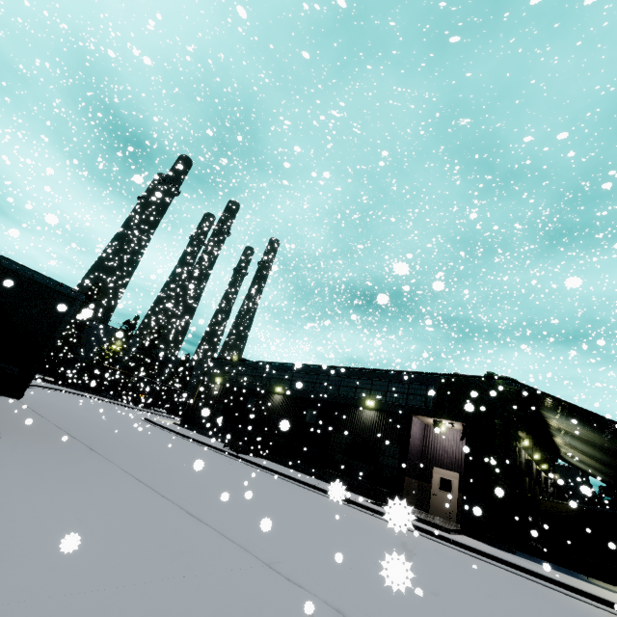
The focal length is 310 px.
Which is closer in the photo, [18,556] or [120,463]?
[18,556]

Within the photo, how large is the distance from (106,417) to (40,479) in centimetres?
2020

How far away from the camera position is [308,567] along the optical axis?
226 inches

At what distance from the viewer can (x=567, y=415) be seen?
16203mm

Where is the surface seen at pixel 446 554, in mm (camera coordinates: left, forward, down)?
(-4751, 10594, 8458)

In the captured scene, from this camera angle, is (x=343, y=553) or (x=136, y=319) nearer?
(x=343, y=553)

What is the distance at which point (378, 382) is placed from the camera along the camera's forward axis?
21.6m

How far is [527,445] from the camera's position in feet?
65.6

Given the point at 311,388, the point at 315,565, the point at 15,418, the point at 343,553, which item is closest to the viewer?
the point at 315,565

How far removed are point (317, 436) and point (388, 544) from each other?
13.1 m

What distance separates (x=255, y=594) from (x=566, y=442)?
2770cm

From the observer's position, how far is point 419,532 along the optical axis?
12977 millimetres

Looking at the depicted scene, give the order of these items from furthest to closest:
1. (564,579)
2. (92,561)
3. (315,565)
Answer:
(564,579) → (315,565) → (92,561)

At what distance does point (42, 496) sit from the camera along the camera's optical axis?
15.0ft

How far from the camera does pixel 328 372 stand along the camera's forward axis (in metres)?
24.6

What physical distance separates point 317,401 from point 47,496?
2025cm

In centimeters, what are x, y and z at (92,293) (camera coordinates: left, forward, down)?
(4253, 6062, -294)

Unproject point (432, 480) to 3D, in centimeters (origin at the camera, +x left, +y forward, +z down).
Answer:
(-746, 1858, 1036)

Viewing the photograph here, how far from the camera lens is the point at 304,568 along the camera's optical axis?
18.4 feet

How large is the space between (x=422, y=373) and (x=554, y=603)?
11.9 metres

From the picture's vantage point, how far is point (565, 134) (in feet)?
14.3

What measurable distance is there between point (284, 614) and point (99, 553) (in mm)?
2173

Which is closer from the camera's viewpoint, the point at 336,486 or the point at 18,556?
the point at 336,486
